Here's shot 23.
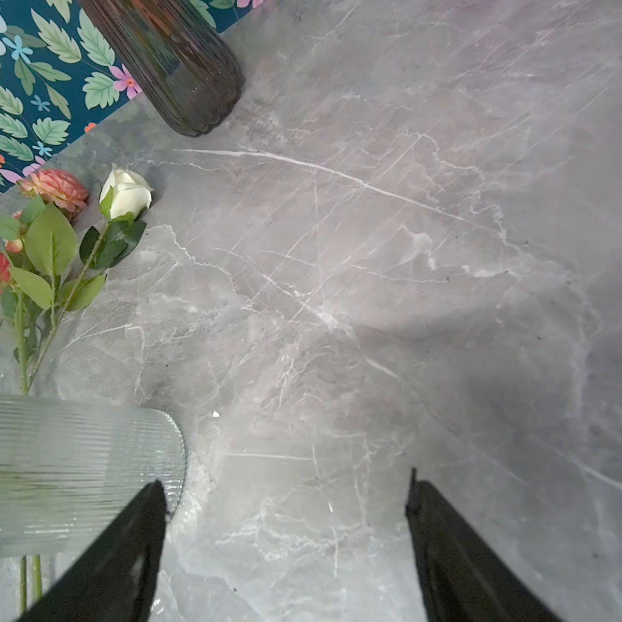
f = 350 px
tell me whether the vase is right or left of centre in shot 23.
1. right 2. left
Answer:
2
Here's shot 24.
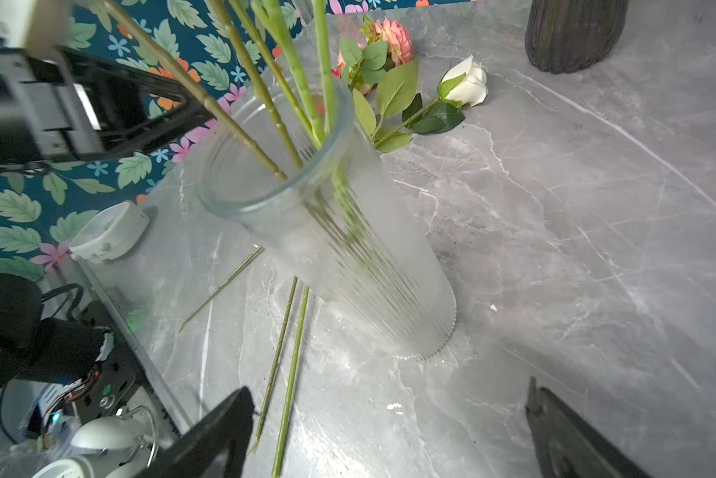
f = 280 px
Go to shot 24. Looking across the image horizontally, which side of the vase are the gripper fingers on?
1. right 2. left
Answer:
2
